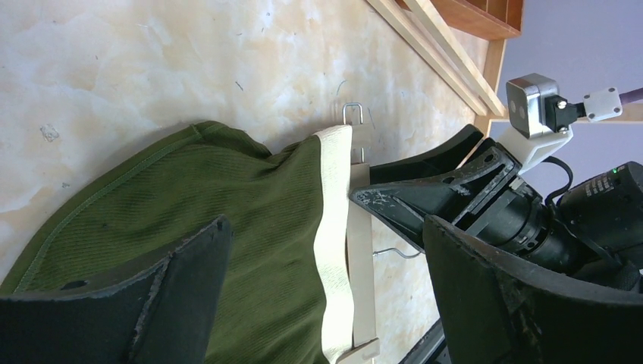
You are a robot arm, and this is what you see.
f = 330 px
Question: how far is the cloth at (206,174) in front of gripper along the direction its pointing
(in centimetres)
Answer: About 5.0cm

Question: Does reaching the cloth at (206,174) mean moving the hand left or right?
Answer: Left

